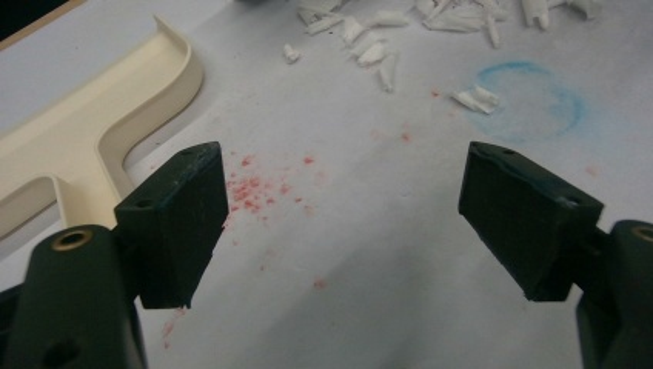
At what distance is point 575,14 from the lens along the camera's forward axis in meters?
0.167

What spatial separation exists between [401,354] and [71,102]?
26.1 cm

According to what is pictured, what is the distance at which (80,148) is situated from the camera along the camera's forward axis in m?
0.200

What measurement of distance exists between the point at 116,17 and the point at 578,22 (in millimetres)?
342

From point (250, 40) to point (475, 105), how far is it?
0.150 metres

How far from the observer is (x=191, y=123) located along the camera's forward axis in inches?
7.51

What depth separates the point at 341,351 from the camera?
11.2 cm

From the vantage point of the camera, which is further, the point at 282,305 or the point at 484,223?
the point at 282,305

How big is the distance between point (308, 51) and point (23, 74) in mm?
251

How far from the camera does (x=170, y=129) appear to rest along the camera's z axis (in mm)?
192

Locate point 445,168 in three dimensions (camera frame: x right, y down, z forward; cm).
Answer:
(4.9, -0.7, 13.9)

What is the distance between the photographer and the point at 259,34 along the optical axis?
0.224 metres

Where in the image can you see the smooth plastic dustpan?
(93, 131)

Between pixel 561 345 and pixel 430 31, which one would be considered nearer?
pixel 561 345

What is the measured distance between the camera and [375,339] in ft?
0.365

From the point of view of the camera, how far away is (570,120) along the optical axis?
13.7 centimetres

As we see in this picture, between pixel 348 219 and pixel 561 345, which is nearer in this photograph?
pixel 561 345

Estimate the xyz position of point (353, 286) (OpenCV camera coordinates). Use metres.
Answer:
(0.010, 0.037, 0.122)
